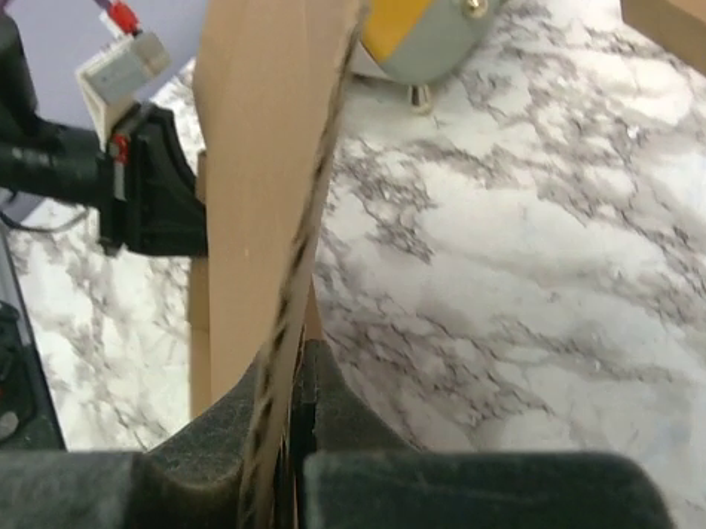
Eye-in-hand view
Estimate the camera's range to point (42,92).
around 79.0 cm
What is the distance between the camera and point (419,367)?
around 44.1 cm
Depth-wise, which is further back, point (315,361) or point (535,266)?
point (535,266)
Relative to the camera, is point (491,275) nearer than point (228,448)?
no
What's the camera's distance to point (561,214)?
around 45.5 cm
